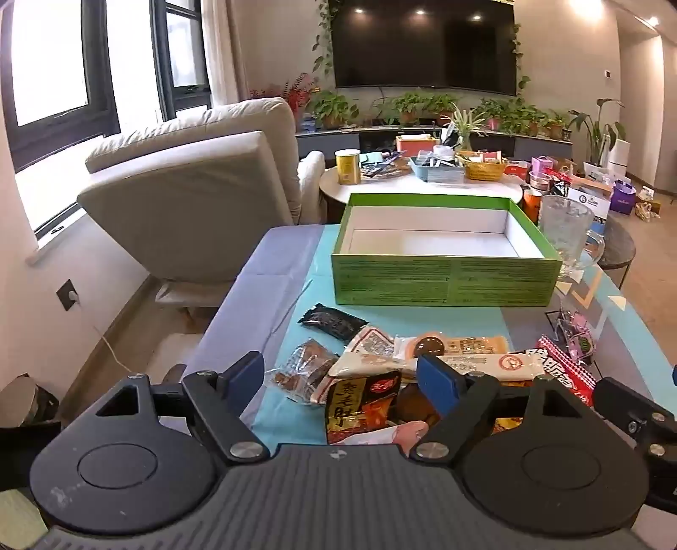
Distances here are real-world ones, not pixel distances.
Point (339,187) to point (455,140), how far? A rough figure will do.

About 0.6 m, straight-line.

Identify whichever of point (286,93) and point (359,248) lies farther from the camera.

Point (286,93) is the farther one.

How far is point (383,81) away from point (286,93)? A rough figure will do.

About 0.8 m apart.

